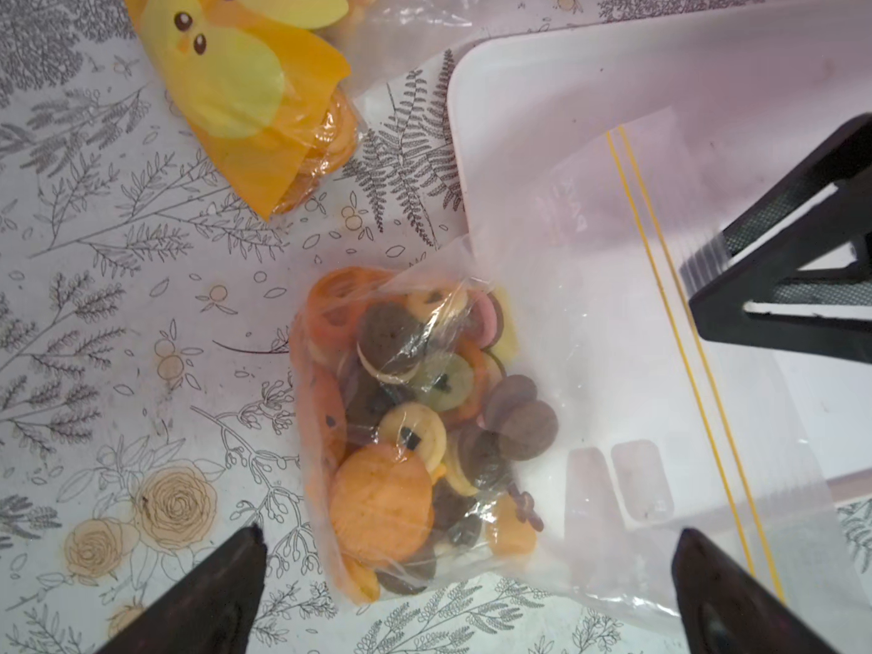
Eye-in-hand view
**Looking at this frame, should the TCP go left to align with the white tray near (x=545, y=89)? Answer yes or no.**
No

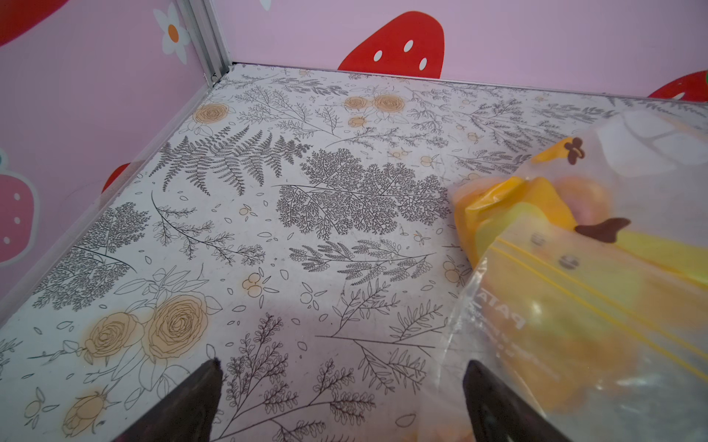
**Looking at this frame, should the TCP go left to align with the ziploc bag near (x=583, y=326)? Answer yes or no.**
No

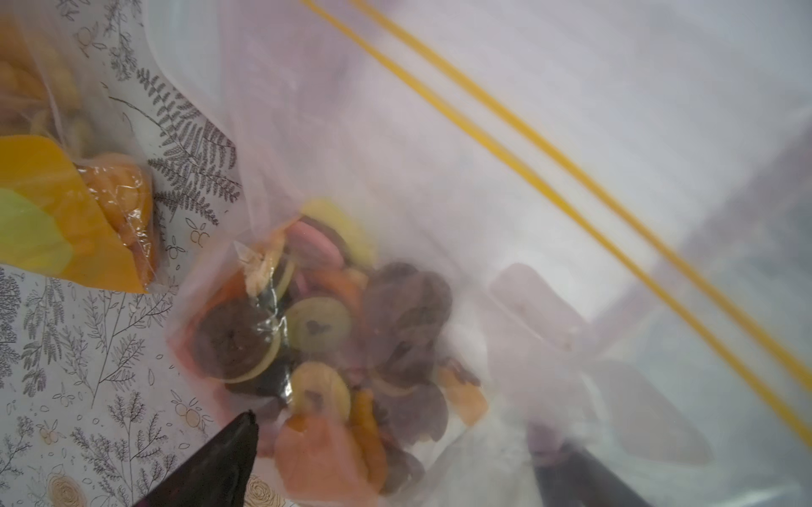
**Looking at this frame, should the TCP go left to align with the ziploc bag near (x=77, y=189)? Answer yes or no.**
Yes

